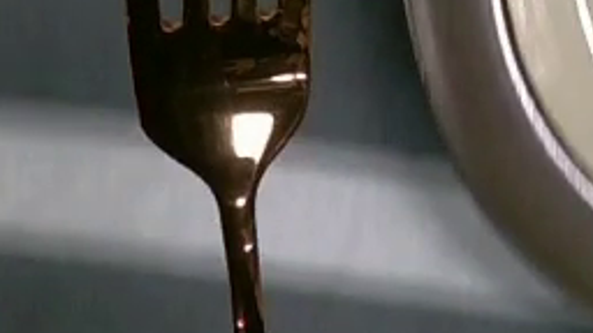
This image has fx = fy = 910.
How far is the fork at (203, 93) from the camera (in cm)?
12.8
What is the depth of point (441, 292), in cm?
23.7
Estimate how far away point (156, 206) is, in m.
0.23
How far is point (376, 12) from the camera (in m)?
0.22
